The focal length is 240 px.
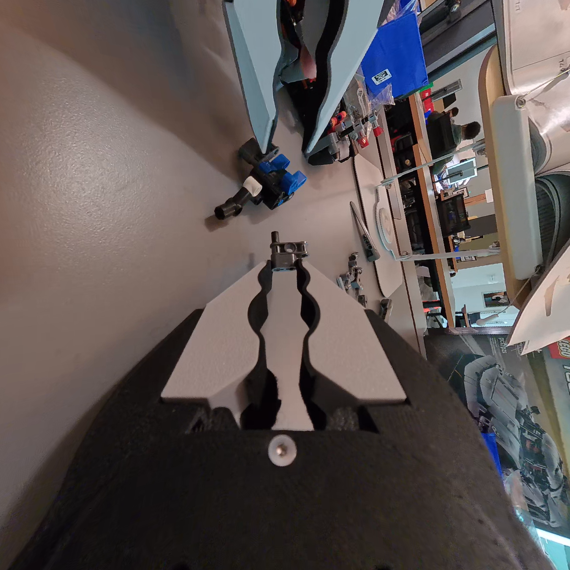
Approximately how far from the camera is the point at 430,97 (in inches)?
110.02

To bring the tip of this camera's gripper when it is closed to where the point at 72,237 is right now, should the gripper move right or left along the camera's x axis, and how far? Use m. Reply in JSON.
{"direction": "left", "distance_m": 0.075}

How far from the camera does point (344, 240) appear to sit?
282 millimetres

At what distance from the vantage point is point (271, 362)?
0.154 meters

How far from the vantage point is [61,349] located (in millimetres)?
77

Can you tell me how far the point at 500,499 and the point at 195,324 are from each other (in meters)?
0.089

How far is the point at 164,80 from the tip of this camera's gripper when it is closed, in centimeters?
11.3

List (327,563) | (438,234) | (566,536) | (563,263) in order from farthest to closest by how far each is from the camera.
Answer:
(438,234)
(566,536)
(563,263)
(327,563)

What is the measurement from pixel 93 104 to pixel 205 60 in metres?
0.088

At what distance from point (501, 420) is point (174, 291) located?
27.68 inches

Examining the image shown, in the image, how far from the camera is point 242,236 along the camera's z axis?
150 mm

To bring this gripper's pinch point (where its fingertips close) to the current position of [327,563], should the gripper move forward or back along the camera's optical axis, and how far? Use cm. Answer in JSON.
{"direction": "back", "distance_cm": 11.6}

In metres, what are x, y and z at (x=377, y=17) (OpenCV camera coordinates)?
(0.044, -0.126, 0.113)

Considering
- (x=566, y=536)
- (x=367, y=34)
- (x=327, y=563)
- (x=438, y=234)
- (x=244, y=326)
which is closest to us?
(x=327, y=563)

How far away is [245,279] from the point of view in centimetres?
11.2

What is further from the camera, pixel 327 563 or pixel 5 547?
pixel 5 547

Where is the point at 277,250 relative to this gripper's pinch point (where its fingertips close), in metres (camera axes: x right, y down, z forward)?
(-0.005, -0.006, -0.012)

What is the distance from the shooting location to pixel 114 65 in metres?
0.103

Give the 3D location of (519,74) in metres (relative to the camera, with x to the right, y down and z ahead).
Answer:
(0.260, -0.233, 0.265)

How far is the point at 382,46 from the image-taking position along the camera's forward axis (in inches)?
15.26

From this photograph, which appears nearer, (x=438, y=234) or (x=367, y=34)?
(x=367, y=34)

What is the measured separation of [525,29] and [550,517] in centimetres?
79.1

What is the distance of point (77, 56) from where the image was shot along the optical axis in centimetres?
9.3

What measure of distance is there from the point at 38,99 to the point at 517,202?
1.349 ft

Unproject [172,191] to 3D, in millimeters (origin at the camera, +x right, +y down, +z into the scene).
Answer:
(-55, -45, 116)

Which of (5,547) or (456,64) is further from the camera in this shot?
(456,64)

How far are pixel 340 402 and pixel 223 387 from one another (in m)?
0.033
